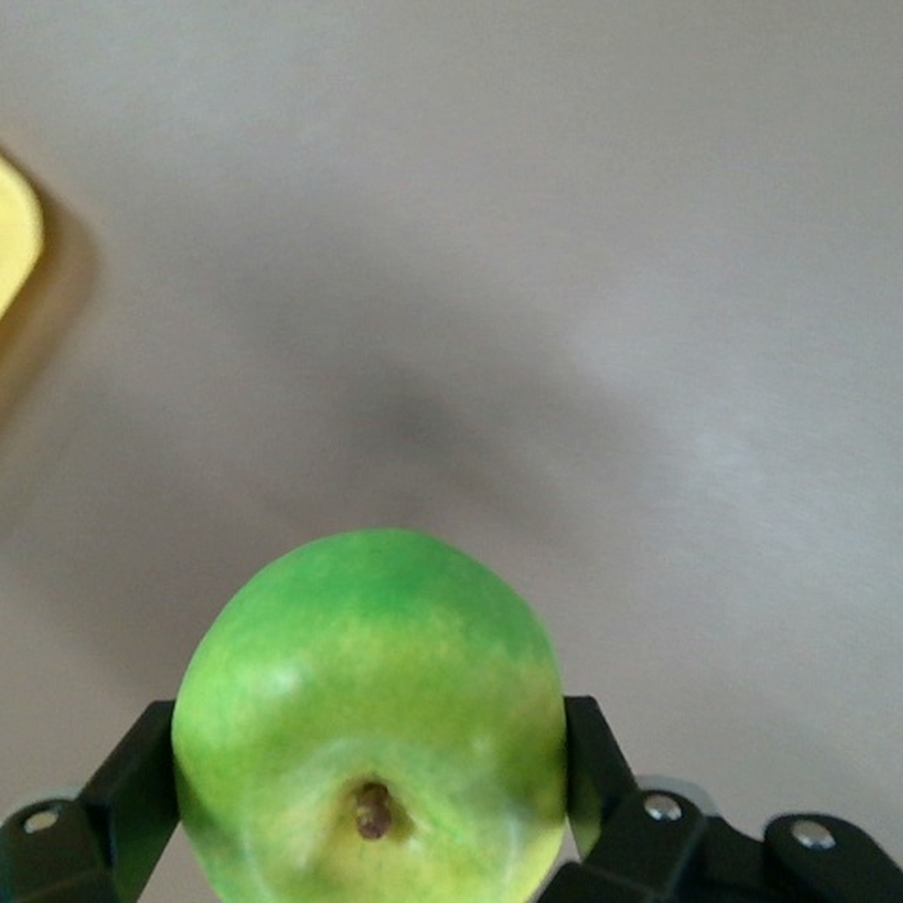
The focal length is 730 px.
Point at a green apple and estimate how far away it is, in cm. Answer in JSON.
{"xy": [369, 719], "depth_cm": 12.4}
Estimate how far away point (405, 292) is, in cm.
35.4
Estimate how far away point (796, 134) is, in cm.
31.0
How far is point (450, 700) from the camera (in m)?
0.126
